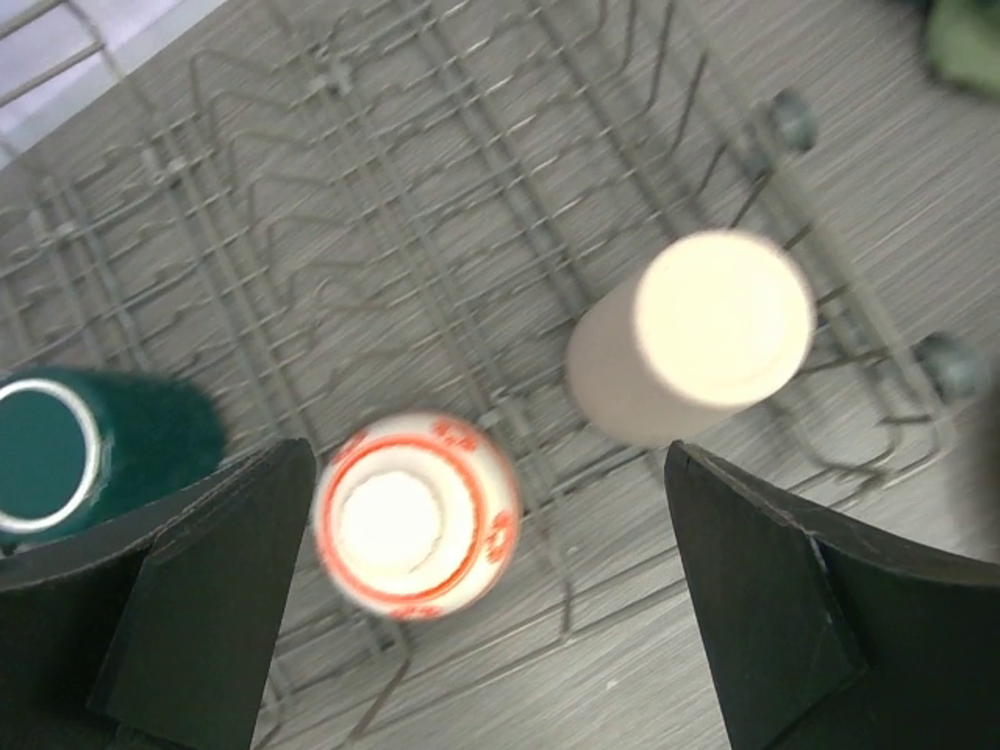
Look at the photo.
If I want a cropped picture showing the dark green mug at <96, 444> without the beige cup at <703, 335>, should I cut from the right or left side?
right
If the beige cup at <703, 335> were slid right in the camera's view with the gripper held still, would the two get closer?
no
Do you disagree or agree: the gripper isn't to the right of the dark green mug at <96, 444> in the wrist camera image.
disagree
